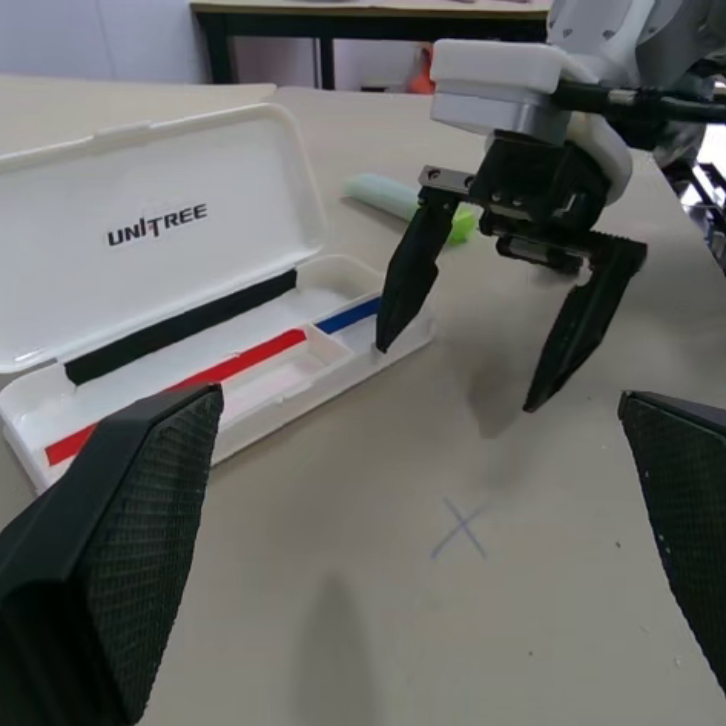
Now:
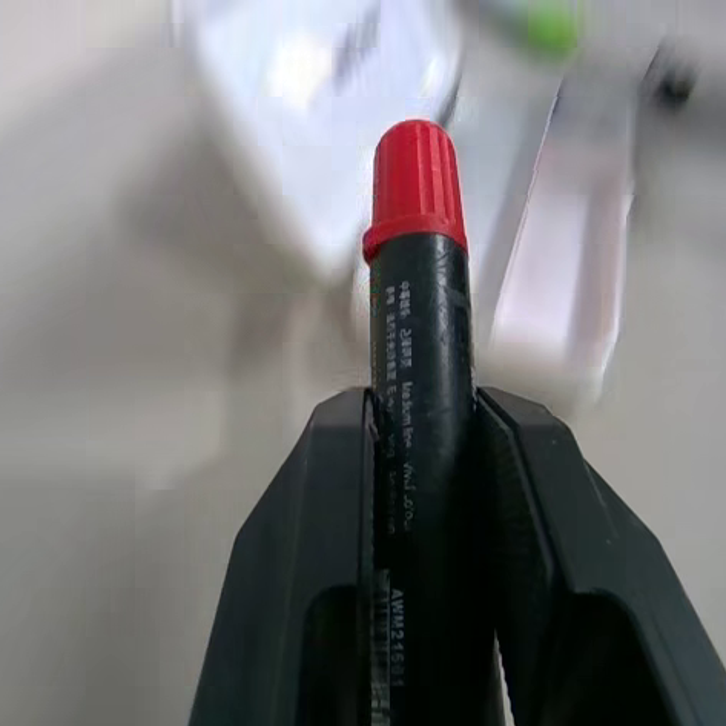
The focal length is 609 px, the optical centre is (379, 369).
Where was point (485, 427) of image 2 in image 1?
on the gripper
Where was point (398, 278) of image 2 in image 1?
moved
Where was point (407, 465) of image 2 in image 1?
moved
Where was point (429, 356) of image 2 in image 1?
moved
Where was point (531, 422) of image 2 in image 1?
on the gripper
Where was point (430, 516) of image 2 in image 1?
moved
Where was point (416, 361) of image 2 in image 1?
moved
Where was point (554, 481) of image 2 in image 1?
on the gripper
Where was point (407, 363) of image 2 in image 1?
moved
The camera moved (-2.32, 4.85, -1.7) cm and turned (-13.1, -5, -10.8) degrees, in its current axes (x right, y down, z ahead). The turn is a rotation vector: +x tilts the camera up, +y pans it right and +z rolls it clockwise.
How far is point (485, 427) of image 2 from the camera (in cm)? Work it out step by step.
Match in image 1: it moves with the camera, so can't triangulate
Depth by eye ≈ 8.4 cm
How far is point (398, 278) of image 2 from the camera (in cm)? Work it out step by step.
Match in image 1: it moved, so can't triangulate
Depth by eye ≈ 9.8 cm
